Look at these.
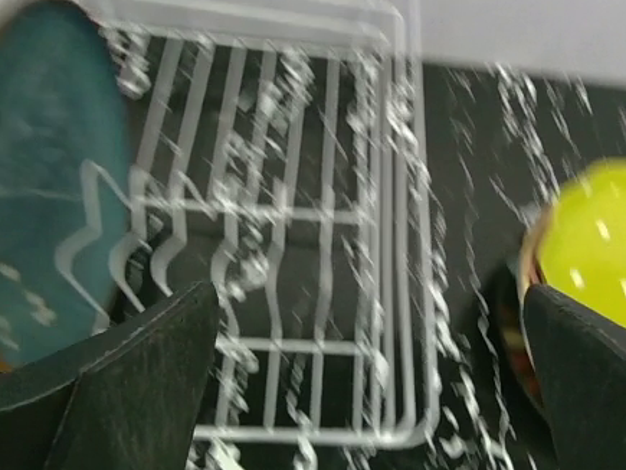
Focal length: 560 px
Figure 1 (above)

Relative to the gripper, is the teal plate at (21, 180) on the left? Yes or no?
Yes
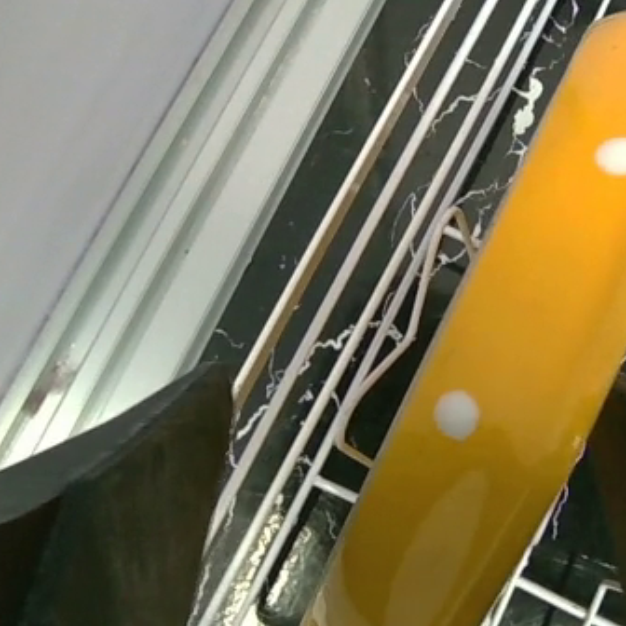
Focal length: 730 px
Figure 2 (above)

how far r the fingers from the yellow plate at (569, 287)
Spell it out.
Five centimetres
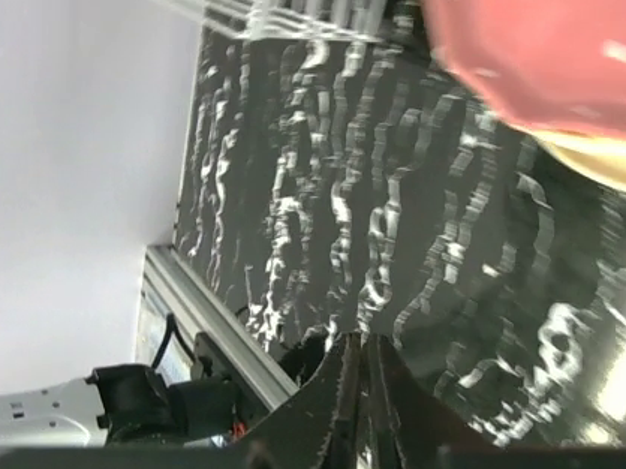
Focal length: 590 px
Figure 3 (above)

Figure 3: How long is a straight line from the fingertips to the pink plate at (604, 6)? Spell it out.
Sixteen centimetres
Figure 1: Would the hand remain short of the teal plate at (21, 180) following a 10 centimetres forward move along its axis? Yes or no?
Yes
